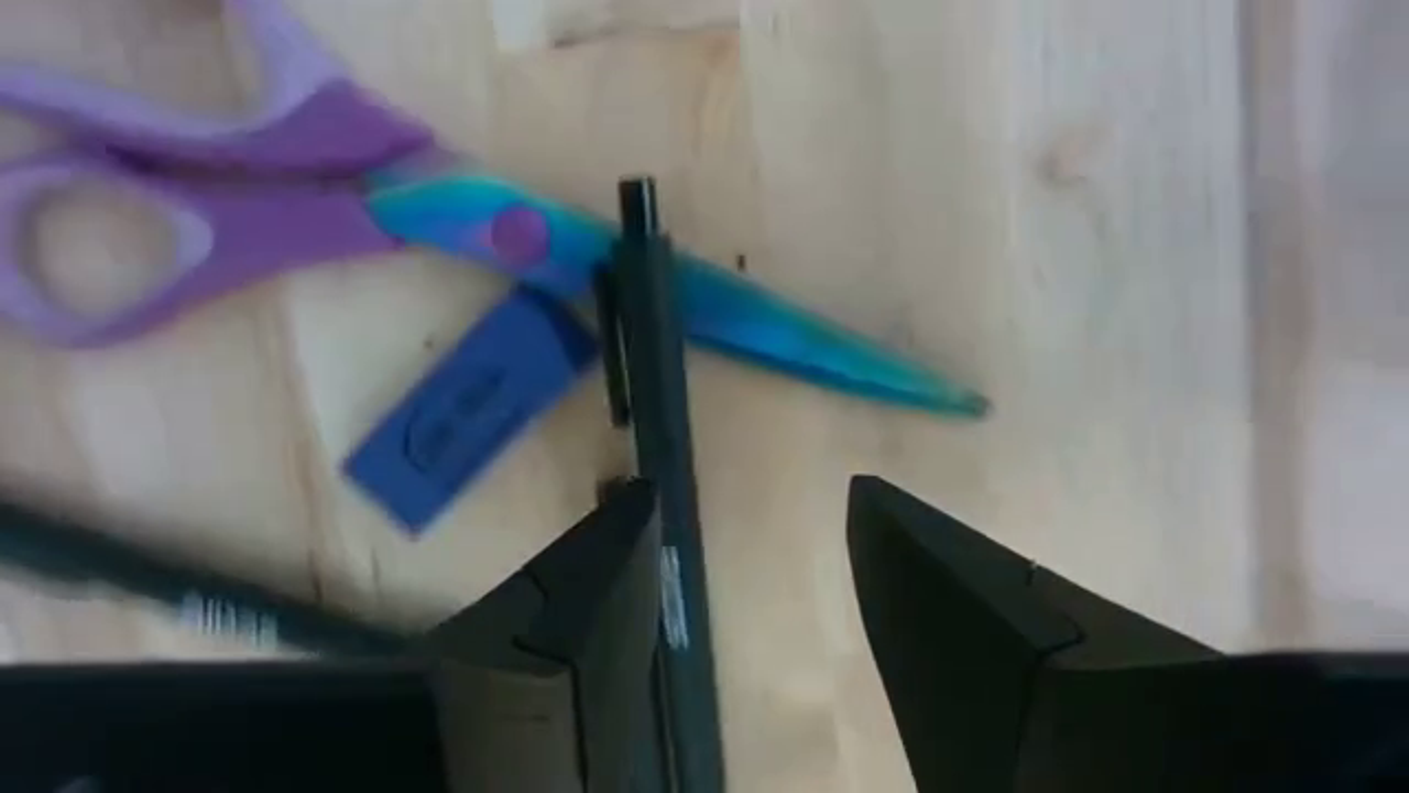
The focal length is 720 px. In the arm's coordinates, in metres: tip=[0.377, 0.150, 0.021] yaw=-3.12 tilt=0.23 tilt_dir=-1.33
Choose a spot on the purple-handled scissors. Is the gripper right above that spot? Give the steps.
Purple-handled scissors: pixel (267, 177)
Spot straight below the gripper: (764, 474)
Offset right in the image ≈ -0.085 m
Offset up in the image ≈ 0.053 m
Image right, in the arm's axes = (cos(yaw), sin(yaw)) = (cos(-3.12), sin(-3.12)) = (-1.000, -0.022)
Image up, in the arm's axes = (-sin(yaw), cos(yaw)) = (0.022, -1.000)
Move = offset right × image right + offset up × image up = -0.085 × (-1.000, -0.022) + 0.053 × (0.022, -1.000) = (0.086, -0.051) m
New position = tip + move = (0.377, 0.150) + (0.086, -0.051) = (0.463, 0.099) m
Distance to move = √(0.086² + (-0.051)²) = 0.100 m
Lined up (within 0.02 m)? 0.100 ≥ 0.02, so no
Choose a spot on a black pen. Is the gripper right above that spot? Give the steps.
Black pen: pixel (654, 419)
Spot straight below the gripper: (764, 474)
Offset right in the image ≈ -0.020 m
Offset up in the image ≈ 0.012 m
Image right, in the arm's axes = (cos(yaw), sin(yaw)) = (cos(-3.12), sin(-3.12)) = (-1.000, -0.022)
Image up, in the arm's axes = (-sin(yaw), cos(yaw)) = (0.022, -1.000)
Move = offset right × image right + offset up × image up = -0.020 × (-1.000, -0.022) + 0.012 × (0.022, -1.000) = (0.020, -0.012) m
New position = tip + move = (0.377, 0.150) + (0.020, -0.012) = (0.397, 0.138) m
Distance to move = √(0.020² + (-0.012)²) = 0.023 m
Lined up (within 0.02 m)? 0.023 ≥ 0.02, so no
